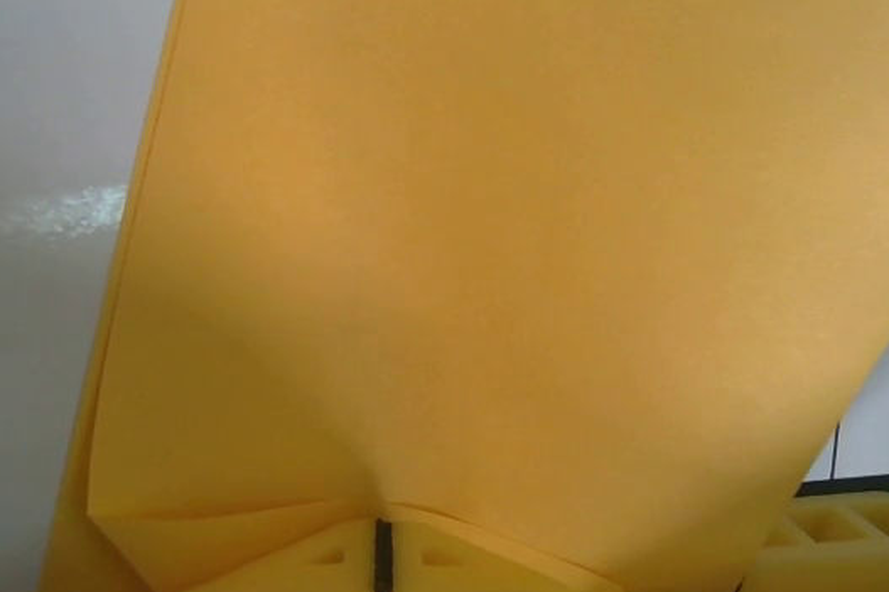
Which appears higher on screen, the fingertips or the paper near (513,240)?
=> The paper near (513,240).
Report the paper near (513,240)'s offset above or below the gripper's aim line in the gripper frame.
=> 4.4 cm up.
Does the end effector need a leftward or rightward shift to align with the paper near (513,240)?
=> Right.
